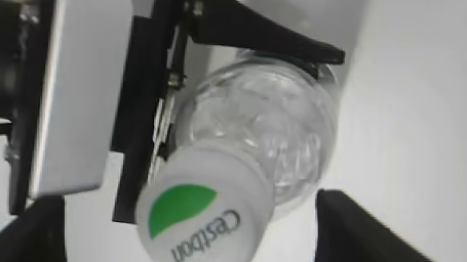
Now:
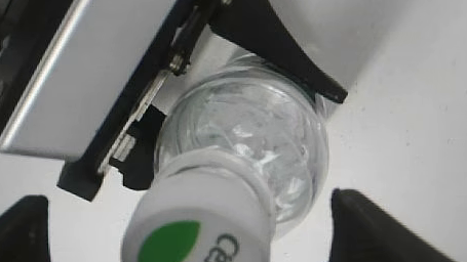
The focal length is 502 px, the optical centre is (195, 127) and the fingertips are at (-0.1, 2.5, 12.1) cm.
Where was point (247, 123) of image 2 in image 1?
[242, 110]
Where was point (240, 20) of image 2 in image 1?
[216, 25]
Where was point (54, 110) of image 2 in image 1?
[65, 150]
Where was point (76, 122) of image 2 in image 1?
[89, 154]
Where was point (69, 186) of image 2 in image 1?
[121, 218]
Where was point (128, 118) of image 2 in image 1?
[154, 142]
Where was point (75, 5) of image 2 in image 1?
[49, 63]
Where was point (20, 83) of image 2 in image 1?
[30, 139]
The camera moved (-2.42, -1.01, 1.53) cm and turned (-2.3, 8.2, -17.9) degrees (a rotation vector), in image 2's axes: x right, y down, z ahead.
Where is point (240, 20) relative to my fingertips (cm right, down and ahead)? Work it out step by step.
In image 1: (216, 25)
Lens distortion: small
With the camera's turn undone = (216, 25) rotated by (2.3, -8.2, 17.9) degrees = (179, 4)
Parallax in x = 179 - 240 = -61 px
Pixels from centre = 179 - 195 = -16 px
Depth = (focal length · move right - pixels from centre · move ahead) / parallax = (502 · (-2.42) - (-16) · 1.53) / (-61) = (-1214.84 - (-24.48)) / (-61) = -1190.36 / (-61) = 19.5 cm
Right of the camera = (x - centre x) · depth / focal length = (240 - 195) · 19.5 / 502 = 1.7 cm
Down from the camera = (y - centre y) · depth / focal length = (20 - 127) · 19.5 / 502 = -4.2 cm
From the fingertips = (right, down, depth) - fingertips = (1.7, -4.2, 19.5) - (-0.1, 2.5, 12.1) = (1.8, -6.7, 7.4) cm
Between the fingers? no
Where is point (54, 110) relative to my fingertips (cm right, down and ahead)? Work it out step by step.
In image 1: (65, 150)
Lens distortion: small
With the camera's turn undone = (65, 150) rotated by (2.3, -8.2, 17.9) degrees = (-12, 76)
Parallax in x = -12 - 54 = -66 px
Pixels from centre = -12 - 195 = -207 px
Depth = (focal length · move right - pixels from centre · move ahead) / parallax = (502 · (-2.42) - (-207) · 1.53) / (-66) = (-1214.84 - (-316.71)) / (-66) = -898.13 / (-66) = 13.6 cm
Right of the camera = (x - centre x) · depth / focal length = (54 - 195) · 13.6 / 502 = -3.8 cm
Down from the camera = (y - centre y) · depth / focal length = (110 - 127) · 13.6 / 502 = -0.5 cm
From the fingertips = (right, down, depth) - fingertips = (-3.8, -0.5, 13.6) - (-0.1, 2.5, 12.1) = (-3.7, -3.0, 1.5) cm
Between the fingers? no
